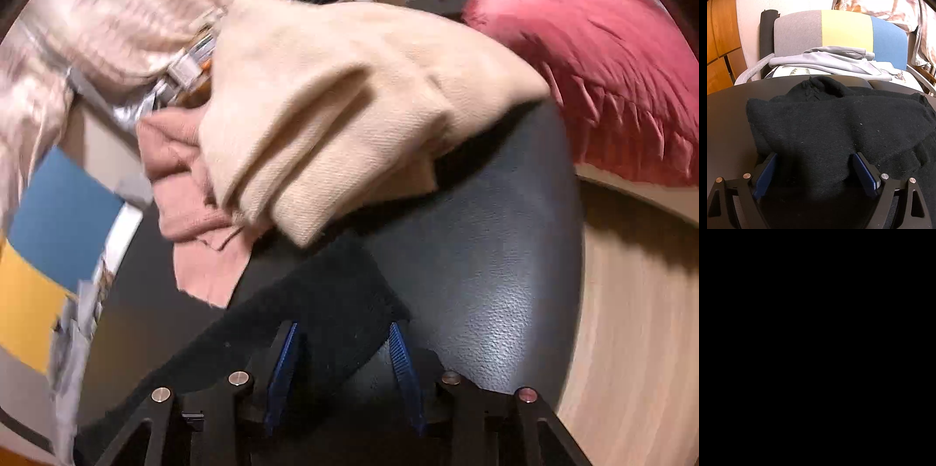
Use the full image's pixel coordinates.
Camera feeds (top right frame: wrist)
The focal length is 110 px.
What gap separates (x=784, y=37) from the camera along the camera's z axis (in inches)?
25.14

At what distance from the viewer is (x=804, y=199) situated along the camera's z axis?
0.284ft

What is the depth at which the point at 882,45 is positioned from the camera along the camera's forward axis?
62.5cm

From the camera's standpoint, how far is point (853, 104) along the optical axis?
14.1 cm

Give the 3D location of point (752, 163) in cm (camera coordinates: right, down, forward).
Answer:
(-9.5, 6.6, 11.8)

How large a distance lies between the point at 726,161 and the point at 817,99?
193 mm

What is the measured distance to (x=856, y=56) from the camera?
607 millimetres

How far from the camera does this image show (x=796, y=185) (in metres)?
0.096

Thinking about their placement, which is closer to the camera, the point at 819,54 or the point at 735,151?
the point at 735,151

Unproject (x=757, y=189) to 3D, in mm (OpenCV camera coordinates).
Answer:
(-45, 52, 54)

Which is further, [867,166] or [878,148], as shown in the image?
[878,148]

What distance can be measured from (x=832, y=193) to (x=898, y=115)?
0.460 ft

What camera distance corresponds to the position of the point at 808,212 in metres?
0.077

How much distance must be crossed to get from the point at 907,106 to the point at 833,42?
710 mm

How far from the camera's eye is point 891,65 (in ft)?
1.884

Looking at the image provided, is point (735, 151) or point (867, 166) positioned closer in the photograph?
point (867, 166)

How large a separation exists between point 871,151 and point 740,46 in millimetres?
1411

